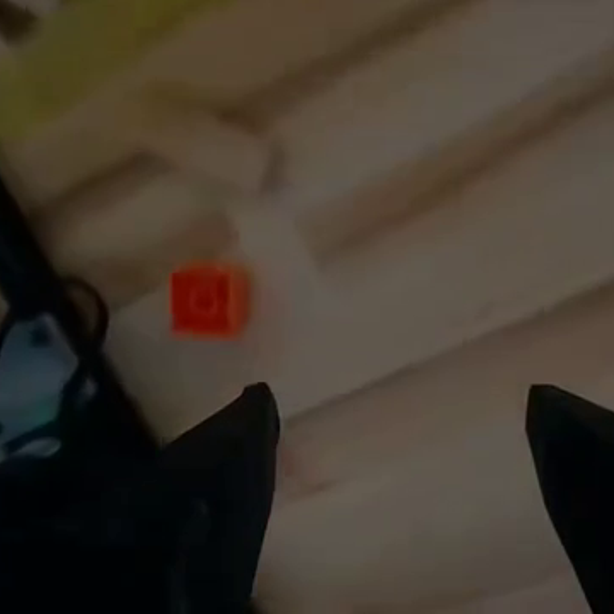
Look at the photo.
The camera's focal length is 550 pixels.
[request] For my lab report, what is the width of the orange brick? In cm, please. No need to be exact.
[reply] 4
